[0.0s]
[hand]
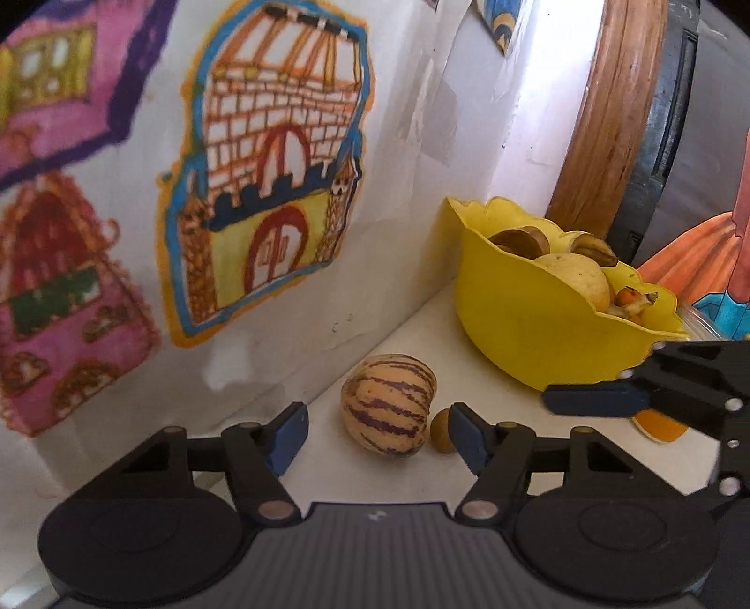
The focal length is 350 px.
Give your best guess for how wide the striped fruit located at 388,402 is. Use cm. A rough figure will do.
4
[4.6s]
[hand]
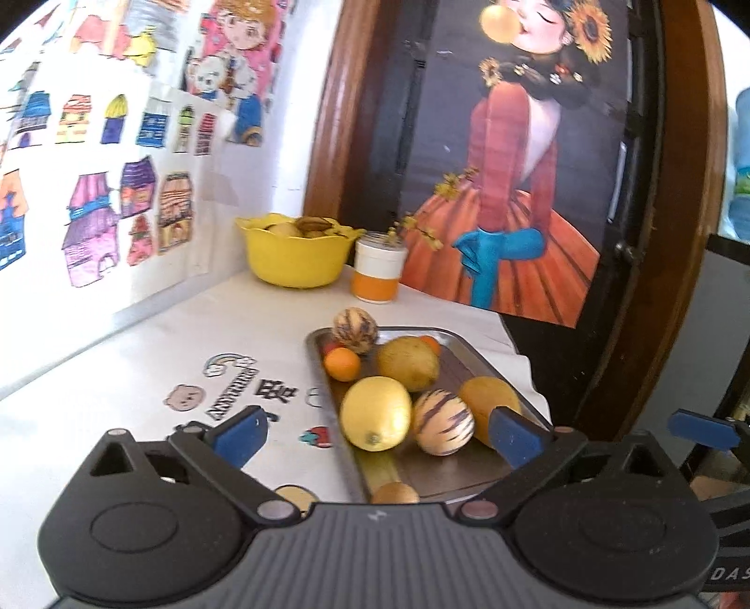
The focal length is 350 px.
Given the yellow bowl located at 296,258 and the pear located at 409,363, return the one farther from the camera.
yellow bowl
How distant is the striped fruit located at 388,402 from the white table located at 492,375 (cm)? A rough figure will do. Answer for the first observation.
13
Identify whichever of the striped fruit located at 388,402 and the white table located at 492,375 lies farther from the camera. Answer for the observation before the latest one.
white table
